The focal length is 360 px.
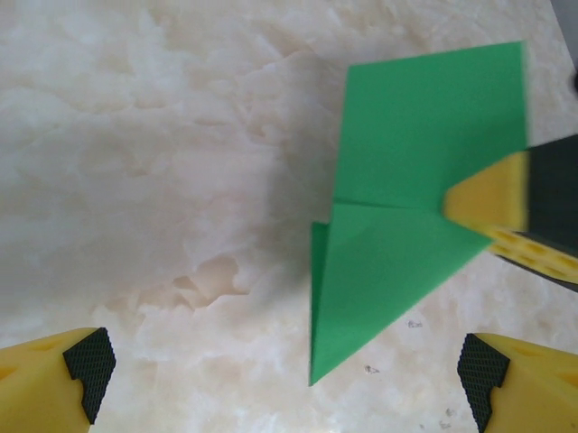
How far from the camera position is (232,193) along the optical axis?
0.233m

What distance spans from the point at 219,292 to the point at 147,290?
4.1 cm

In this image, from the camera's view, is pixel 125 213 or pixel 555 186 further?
pixel 125 213

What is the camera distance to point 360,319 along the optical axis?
0.550ft

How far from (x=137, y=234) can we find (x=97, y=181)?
0.037 metres

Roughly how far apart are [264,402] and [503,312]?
24.2 cm

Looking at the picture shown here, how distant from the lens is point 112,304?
0.188 m

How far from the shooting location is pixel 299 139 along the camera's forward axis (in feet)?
0.878

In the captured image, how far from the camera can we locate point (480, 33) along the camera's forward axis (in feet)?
1.393

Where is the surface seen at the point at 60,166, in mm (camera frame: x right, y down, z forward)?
(-122, -29, 192)

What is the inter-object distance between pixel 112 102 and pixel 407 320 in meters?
0.255

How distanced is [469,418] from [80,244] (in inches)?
11.95

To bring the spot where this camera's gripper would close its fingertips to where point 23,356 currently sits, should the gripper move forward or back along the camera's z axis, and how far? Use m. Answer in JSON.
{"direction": "back", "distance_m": 0.019}

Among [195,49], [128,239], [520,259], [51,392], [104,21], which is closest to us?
[51,392]

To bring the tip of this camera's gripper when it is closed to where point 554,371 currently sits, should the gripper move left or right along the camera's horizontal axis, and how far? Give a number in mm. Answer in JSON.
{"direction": "right", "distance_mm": 54}

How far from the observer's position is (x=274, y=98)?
266 millimetres

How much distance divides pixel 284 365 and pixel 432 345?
129 millimetres

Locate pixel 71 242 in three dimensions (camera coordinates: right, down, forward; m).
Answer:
(-0.112, 0.012, 0.186)

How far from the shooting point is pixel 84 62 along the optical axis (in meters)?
0.211

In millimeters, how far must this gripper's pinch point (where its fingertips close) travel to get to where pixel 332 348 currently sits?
83

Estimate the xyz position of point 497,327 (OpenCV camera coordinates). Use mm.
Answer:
(191, 97, 314)

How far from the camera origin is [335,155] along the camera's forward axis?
0.917ft

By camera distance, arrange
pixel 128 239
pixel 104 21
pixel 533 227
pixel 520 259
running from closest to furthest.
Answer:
pixel 533 227 < pixel 520 259 < pixel 128 239 < pixel 104 21

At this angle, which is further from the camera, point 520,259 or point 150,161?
point 150,161

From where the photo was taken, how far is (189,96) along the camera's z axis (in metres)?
0.236

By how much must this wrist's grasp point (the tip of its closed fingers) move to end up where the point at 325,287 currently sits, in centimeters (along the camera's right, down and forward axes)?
(2.0, -0.1, 8.0)

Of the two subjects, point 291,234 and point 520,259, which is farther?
point 291,234
